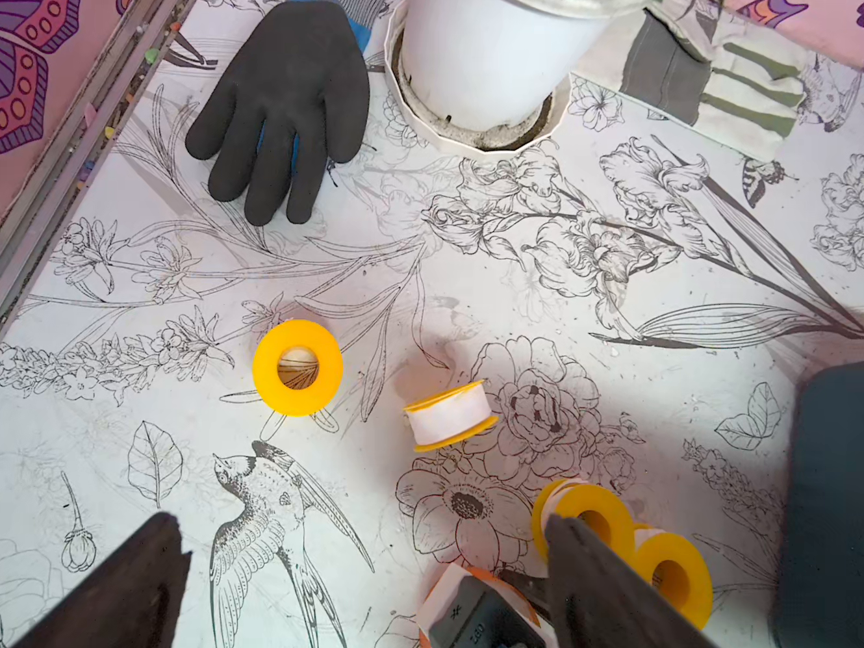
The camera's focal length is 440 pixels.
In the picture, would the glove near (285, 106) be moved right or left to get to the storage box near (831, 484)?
right
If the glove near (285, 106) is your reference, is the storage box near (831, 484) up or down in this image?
down
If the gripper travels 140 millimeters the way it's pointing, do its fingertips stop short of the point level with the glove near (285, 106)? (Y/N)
Y
